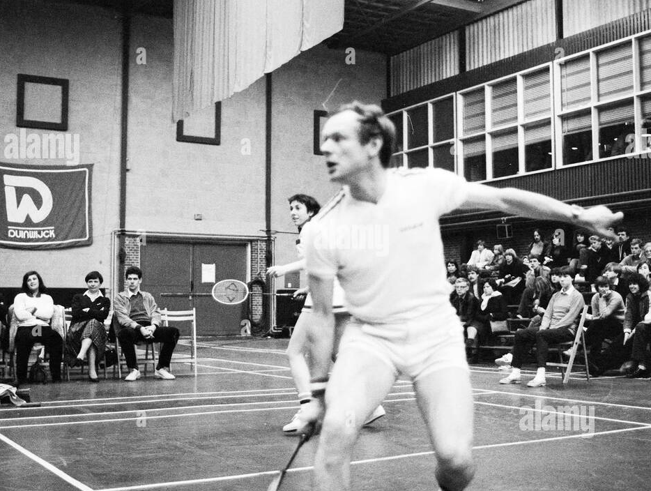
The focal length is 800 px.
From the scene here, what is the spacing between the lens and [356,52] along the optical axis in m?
26.0

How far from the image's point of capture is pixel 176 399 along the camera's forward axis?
354 inches

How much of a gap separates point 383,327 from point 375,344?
2.9 inches

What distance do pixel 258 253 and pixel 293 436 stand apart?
1775cm

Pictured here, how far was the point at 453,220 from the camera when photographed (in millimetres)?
22007

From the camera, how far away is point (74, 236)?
21.1 meters

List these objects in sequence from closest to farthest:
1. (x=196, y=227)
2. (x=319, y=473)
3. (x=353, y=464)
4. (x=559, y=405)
(x=319, y=473)
(x=353, y=464)
(x=559, y=405)
(x=196, y=227)

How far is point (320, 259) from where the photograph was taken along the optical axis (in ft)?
9.94

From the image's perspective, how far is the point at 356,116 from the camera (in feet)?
9.79

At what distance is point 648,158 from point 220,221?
1200cm

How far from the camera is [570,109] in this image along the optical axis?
18.8 metres

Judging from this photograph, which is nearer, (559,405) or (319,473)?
(319,473)

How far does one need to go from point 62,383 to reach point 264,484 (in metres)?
6.94

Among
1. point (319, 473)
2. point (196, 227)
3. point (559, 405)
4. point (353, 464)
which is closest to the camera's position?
point (319, 473)

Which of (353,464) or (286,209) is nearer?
(353,464)

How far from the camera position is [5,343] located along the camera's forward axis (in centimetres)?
1172

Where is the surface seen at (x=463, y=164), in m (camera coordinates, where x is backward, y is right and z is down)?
(-22.00, 3.82, -2.24)

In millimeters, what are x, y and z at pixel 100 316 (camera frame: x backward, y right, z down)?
(-11254, -3143, 1003)

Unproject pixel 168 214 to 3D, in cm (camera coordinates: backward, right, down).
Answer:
(-2271, -443, -87)

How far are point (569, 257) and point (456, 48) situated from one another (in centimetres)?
832

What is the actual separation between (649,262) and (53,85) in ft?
51.4

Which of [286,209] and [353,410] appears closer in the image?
[353,410]

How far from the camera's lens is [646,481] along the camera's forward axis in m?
4.66
